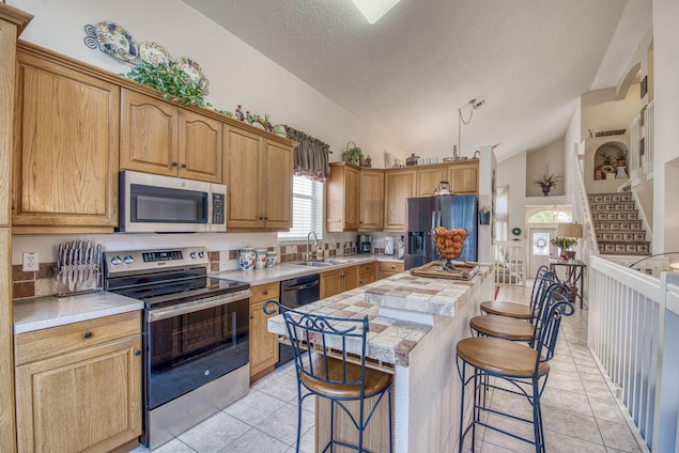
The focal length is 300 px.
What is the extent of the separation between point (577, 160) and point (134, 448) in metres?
7.88

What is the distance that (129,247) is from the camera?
2178mm

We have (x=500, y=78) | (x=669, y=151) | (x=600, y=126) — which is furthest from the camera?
(x=600, y=126)

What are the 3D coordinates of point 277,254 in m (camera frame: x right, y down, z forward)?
(-0.72, 0.33, 3.50)

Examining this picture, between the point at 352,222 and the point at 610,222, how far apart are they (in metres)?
4.81

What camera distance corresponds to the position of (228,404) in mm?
2254

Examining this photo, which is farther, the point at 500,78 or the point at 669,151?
the point at 500,78

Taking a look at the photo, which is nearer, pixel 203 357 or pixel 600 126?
pixel 203 357

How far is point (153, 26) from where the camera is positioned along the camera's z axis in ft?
7.62

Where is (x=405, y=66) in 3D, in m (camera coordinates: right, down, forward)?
(0.77, -1.87, 3.53)

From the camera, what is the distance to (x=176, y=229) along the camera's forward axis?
2.18m

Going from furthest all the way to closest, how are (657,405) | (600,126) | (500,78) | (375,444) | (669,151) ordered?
(600,126) → (500,78) → (669,151) → (657,405) → (375,444)

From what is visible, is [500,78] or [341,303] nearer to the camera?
[341,303]

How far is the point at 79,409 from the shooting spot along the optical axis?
1548 mm

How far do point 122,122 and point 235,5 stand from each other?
150 cm

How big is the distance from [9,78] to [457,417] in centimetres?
292

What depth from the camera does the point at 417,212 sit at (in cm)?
406

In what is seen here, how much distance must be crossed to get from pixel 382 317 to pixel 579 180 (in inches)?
259

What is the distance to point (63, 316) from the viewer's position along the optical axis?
4.85ft

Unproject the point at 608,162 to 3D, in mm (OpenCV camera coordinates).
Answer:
(6175, -1460, 6906)

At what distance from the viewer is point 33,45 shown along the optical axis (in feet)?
4.99

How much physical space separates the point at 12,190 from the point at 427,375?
2.08 m

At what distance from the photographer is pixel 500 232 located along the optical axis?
30.7ft
